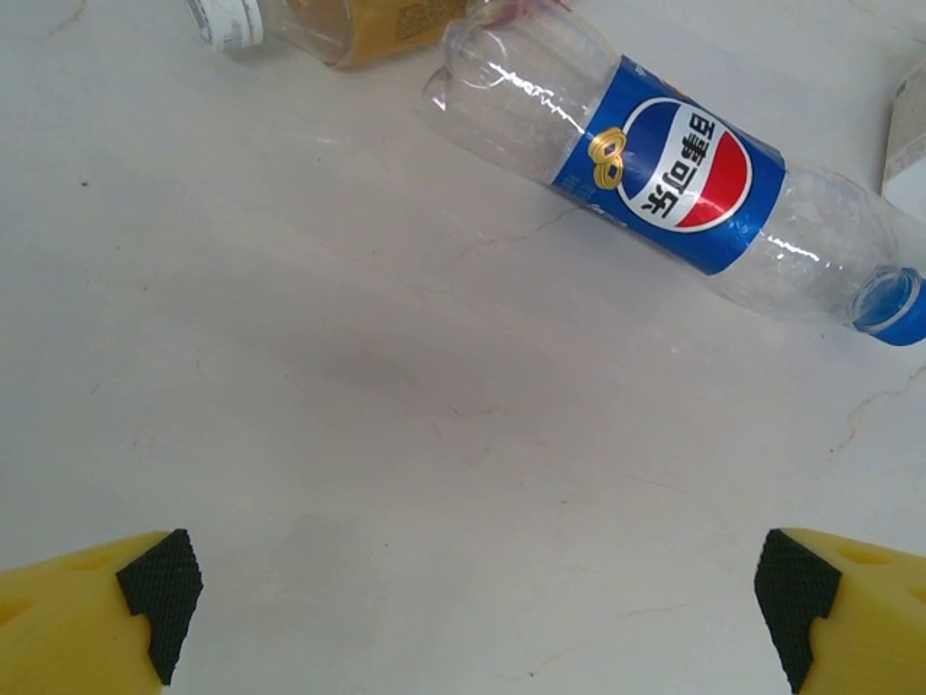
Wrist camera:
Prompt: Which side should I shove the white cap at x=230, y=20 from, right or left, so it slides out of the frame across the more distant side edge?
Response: Left

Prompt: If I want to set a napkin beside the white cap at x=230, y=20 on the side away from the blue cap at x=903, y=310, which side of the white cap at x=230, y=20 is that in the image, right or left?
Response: Left

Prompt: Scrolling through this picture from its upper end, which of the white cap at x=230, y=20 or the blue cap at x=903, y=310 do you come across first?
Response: The white cap

